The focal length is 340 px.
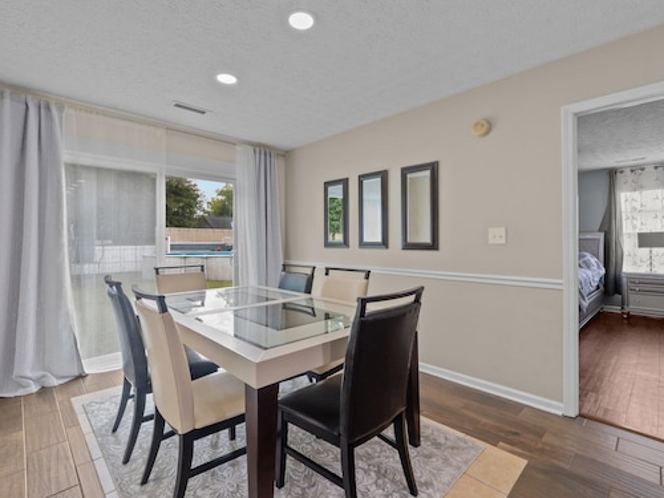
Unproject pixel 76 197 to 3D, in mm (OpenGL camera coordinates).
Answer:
(-2205, 450, -2989)

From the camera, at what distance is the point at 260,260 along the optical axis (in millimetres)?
4285

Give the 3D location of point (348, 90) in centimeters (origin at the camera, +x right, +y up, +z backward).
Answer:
(14, 132, -284)

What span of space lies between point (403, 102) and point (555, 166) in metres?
1.38

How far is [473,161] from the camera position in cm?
280

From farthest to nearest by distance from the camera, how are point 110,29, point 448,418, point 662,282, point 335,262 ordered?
point 662,282, point 335,262, point 448,418, point 110,29

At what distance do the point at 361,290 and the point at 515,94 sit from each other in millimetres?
1860

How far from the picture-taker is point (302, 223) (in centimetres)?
453

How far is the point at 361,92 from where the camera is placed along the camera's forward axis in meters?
2.87

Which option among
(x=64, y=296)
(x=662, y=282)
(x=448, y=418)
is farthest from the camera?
(x=662, y=282)

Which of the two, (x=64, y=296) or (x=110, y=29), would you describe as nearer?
(x=110, y=29)

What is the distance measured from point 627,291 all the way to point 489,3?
220 inches

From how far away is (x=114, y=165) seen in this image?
10.6ft

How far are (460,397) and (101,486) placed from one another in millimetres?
2307

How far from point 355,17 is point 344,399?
196 centimetres

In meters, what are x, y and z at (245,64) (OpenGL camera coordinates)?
(-0.61, 1.30, -2.41)

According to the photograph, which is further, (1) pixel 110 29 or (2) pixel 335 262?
(2) pixel 335 262

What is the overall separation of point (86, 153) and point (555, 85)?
3.78 m

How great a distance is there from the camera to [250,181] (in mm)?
4203

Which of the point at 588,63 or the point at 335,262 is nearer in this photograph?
the point at 588,63

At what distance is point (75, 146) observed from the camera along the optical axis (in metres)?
2.98

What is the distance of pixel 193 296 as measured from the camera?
268 cm

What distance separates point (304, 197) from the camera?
447cm
